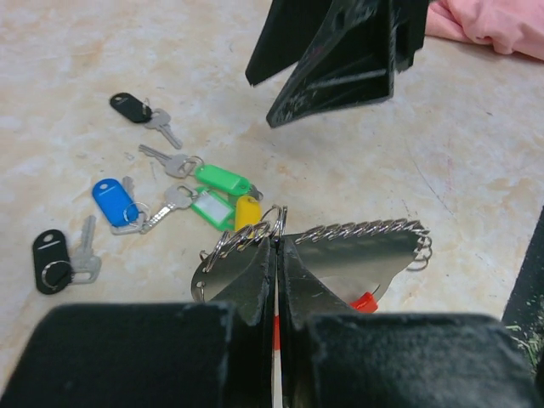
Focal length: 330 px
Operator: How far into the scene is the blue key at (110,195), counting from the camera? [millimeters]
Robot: 254 millimeters
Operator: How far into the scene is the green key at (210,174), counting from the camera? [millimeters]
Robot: 275 millimeters
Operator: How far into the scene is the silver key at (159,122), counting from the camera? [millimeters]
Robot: 305 millimeters
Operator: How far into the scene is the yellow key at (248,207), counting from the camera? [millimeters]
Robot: 256 millimeters
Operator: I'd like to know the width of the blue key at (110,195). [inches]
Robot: 0.8 inches
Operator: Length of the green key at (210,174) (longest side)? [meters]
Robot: 0.049 meters
